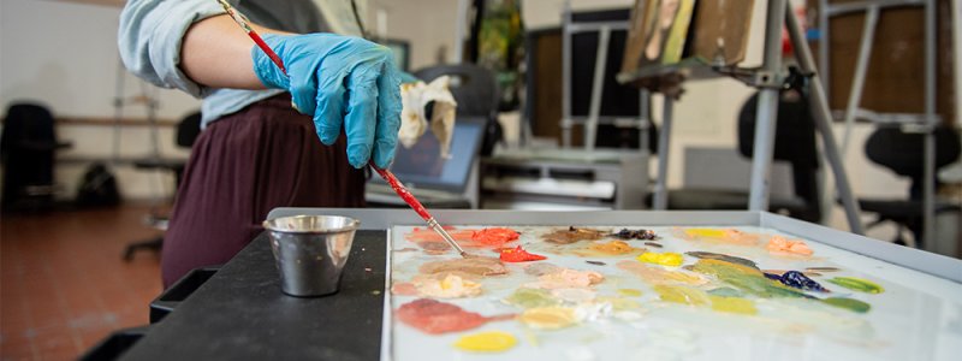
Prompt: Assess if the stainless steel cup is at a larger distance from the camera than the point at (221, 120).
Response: No

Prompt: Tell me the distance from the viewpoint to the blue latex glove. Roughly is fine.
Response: It's roughly 25 inches from the lens.

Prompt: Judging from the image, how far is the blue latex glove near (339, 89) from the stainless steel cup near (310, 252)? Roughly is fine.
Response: Somewhere around 7 inches.

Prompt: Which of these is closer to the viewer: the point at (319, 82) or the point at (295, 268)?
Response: The point at (295, 268) is closer to the camera.

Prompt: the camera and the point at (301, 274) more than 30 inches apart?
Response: No

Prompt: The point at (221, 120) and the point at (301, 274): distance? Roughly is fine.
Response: Close to 17 inches.

